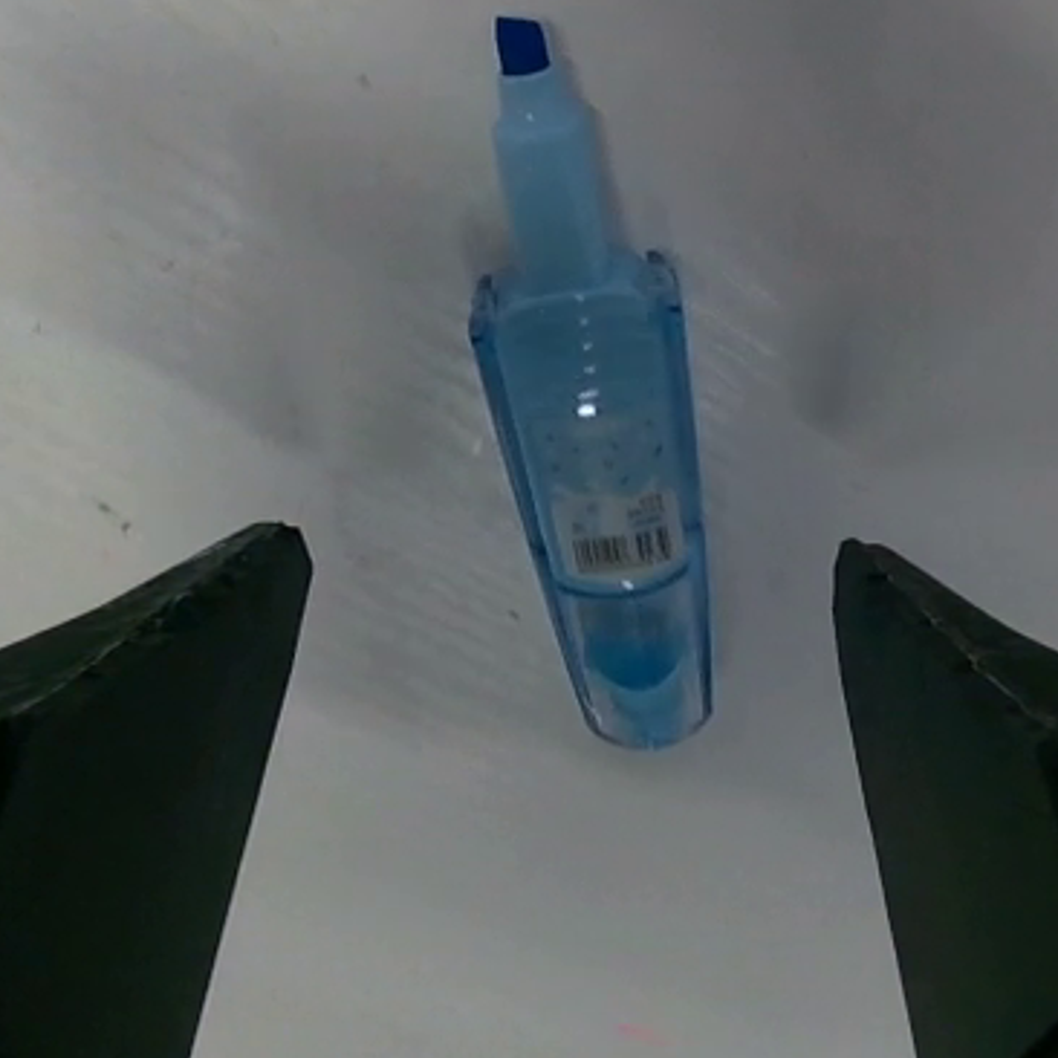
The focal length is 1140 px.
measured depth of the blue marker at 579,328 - 13.8 centimetres
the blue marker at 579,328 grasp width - 2.6 centimetres
